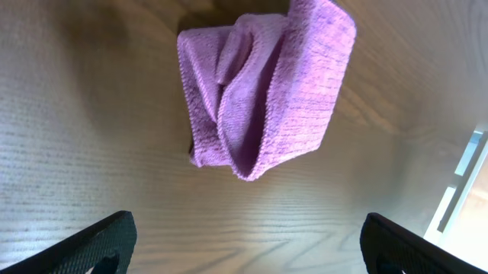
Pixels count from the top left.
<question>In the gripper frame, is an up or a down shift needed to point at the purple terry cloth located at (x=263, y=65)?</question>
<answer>Up.</answer>
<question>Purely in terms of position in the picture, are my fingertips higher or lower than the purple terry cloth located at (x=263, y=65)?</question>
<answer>Lower.</answer>
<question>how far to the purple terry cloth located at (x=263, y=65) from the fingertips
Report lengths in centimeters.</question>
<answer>~9.6 centimeters.</answer>
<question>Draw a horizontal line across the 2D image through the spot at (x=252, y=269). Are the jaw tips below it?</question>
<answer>No.</answer>
